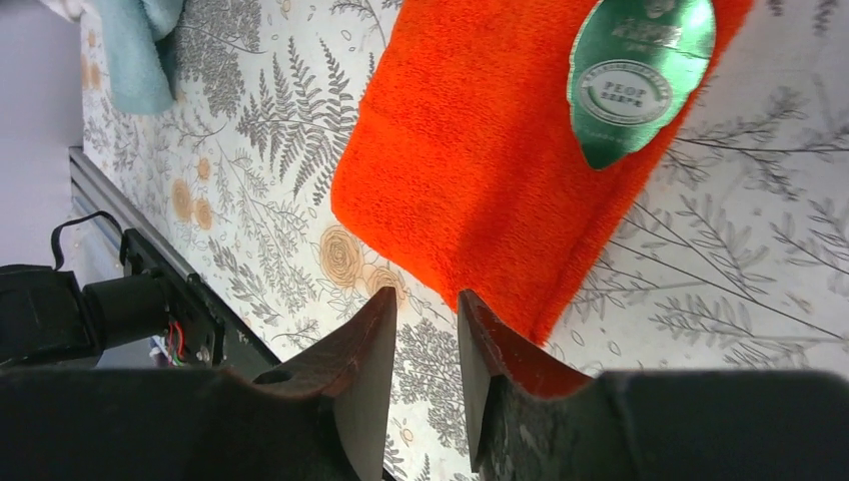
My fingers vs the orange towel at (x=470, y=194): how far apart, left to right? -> Right: 0.7 inches.
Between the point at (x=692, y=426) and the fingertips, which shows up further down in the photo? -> The point at (x=692, y=426).
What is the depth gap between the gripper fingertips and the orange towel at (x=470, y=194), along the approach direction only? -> 2.2 inches.
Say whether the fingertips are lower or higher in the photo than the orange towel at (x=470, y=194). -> Lower.
